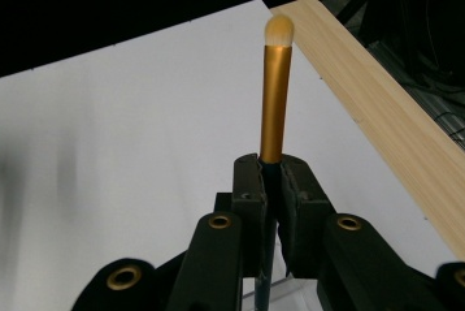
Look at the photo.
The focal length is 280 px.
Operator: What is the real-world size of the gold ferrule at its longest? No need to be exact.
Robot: approx. 4 centimeters
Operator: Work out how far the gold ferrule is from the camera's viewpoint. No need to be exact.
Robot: approx. 8 centimeters
